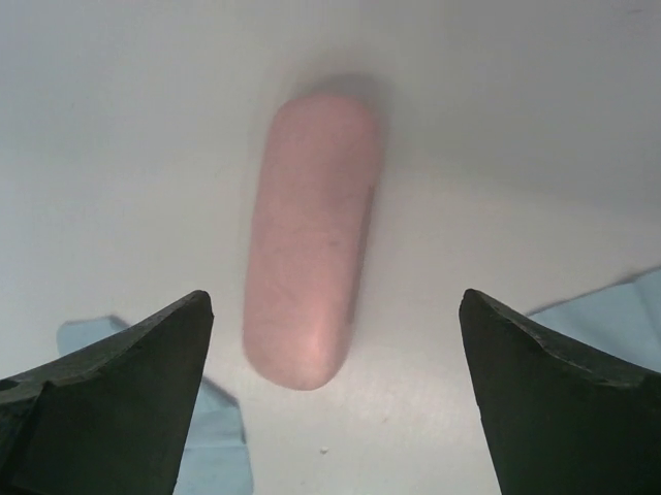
1. Distance from camera to the point at (32, 100) minus distance to the point at (557, 351): what is it? Answer in a sentence.
Along the optical axis, the point at (32, 100) is offset behind the point at (557, 351) by 215 mm.
2. From where this photo was taken, how far away is the point at (108, 131)? Answer in a sentence.
The z-distance from the camera to the point at (108, 131) is 292 mm.
3. Is the point at (377, 172) more remote from the camera than the point at (85, 190)?
No
4. Range to the point at (131, 196)? Answer in a sentence.
Relative to the camera, the point at (131, 196) sits at a depth of 292 mm.
5. Tell me how far into the scene the point at (644, 254) sits, measured from the camera. Answer in a sentence.
The point at (644, 254) appears at a camera distance of 215 mm.
6. distance the point at (85, 190) and the point at (644, 254)
Answer in a sentence.
The direct distance between the point at (85, 190) and the point at (644, 254) works out to 336 mm.
